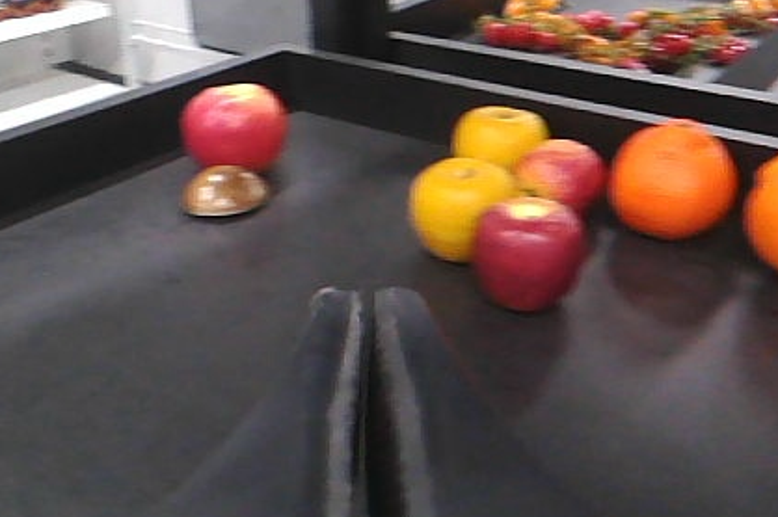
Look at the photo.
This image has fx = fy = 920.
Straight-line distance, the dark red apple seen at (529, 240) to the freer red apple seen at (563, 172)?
Just about 140 mm.
